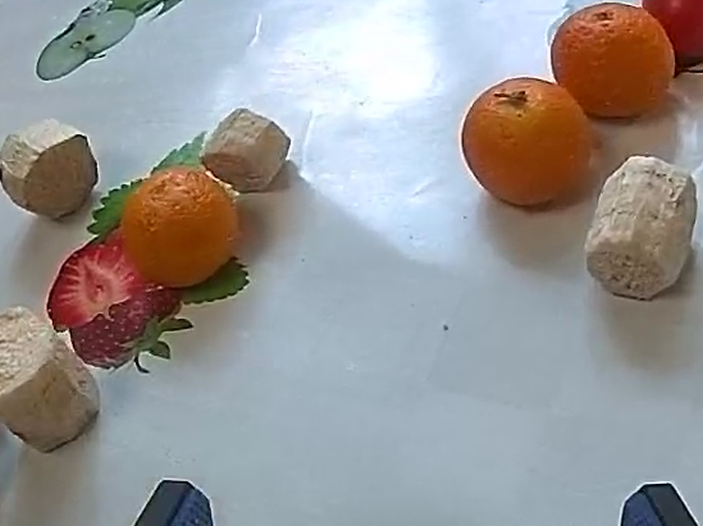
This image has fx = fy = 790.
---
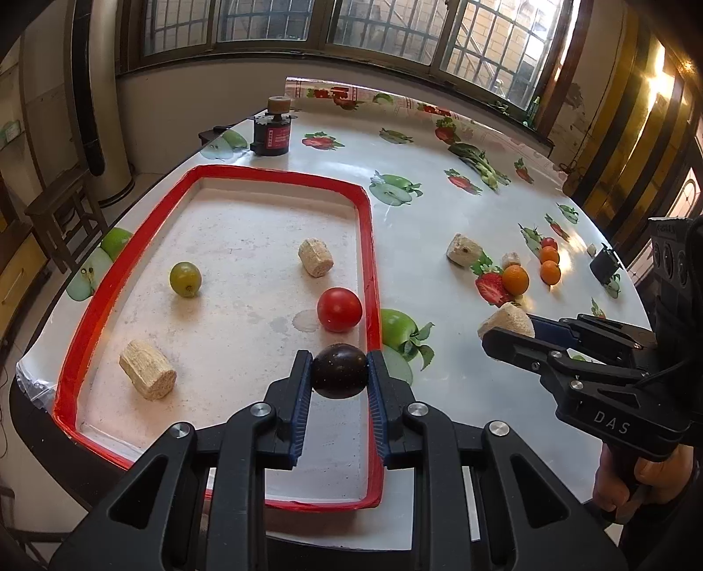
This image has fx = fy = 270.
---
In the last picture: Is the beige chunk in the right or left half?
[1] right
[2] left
[2] left
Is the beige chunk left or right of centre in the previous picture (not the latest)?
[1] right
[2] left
[1] right
